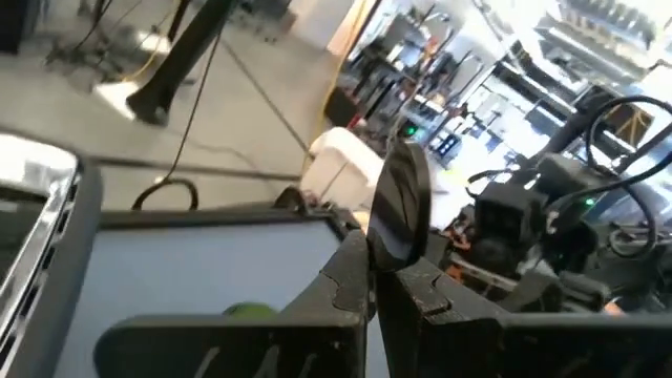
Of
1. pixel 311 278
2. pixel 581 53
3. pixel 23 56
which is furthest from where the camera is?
pixel 581 53

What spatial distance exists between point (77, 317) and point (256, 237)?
0.895ft

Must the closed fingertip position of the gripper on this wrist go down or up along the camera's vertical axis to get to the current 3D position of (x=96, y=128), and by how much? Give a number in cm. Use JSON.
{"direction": "up", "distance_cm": 36.0}

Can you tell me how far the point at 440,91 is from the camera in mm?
4924

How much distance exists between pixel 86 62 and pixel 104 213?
2.316 meters

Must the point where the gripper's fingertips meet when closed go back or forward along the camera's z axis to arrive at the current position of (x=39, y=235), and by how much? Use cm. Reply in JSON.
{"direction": "forward", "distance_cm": 8.1}

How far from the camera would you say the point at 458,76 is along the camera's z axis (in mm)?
4844

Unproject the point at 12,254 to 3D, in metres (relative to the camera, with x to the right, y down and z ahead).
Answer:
(-0.171, 0.033, 0.176)

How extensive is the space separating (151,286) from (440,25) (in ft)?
17.249

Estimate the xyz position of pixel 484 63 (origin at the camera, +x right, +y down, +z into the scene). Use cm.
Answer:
(203.3, -179.3, 470.3)

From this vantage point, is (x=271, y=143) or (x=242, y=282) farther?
(x=271, y=143)

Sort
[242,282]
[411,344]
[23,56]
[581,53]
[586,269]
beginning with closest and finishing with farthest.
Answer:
[411,344] < [586,269] < [242,282] < [23,56] < [581,53]

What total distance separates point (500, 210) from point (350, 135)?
1.869 meters

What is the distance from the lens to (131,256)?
42.0 centimetres

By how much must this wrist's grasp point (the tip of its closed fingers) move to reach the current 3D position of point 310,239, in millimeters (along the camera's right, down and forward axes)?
(-65, 73, 548)

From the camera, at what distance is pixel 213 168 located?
7.235 feet

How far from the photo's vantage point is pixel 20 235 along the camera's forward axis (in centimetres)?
18.5

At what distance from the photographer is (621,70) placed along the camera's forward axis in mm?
3860

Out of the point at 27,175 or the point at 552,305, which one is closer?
the point at 27,175

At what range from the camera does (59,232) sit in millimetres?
200

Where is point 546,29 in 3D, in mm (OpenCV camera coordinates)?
(2652, -2071, 4287)

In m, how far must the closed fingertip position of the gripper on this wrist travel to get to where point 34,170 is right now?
0.240

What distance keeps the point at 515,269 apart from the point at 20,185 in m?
0.394

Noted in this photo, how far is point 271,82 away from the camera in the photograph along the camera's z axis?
4.146 metres

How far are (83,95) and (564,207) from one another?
2409mm

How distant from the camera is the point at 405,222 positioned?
7.5cm

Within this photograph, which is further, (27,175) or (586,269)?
(586,269)
